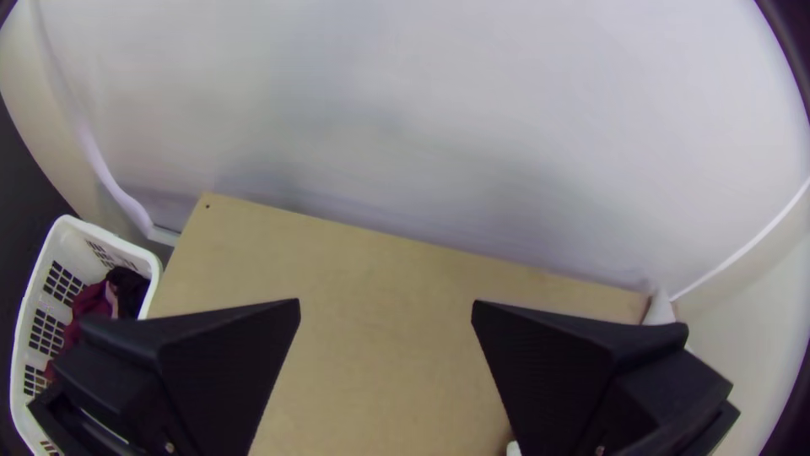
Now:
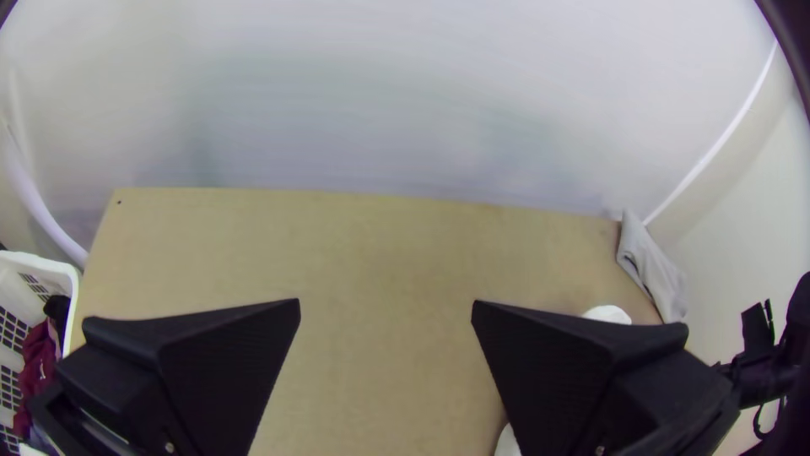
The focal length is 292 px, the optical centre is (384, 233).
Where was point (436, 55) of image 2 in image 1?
[521, 138]
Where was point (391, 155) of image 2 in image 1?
[463, 210]
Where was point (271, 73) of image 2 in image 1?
[371, 127]
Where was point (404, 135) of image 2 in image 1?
[478, 197]
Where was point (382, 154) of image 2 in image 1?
[456, 208]
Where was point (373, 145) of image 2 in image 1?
[449, 200]
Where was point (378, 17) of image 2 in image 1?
[476, 98]
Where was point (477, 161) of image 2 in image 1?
[537, 227]
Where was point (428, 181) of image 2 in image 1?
[490, 235]
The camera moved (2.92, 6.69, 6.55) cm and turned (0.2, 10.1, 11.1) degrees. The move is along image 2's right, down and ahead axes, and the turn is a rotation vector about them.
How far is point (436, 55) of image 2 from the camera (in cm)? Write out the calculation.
Match in image 1: (521, 138)
Lens distortion: too large to triangulate
Estimated depth ~ 31.1 cm
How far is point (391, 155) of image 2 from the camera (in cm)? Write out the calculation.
Match in image 1: (463, 210)
Lens distortion: small
Without the rotation = (463, 210) rotated by (-0.2, -10.1, -11.1) degrees = (404, 202)
Parallax in y = 202 - 155 = 47 px
Pixels from centre = 202 - 233 = -31 px
Depth = (focal length * move down - pixels from centre * move ahead) / parallax = (292 * 6.69 - (-31) * 6.55) / 47 = (1953.48 - (-203.05)) / 47 = 2156.53 / 47 = 45.9 cm
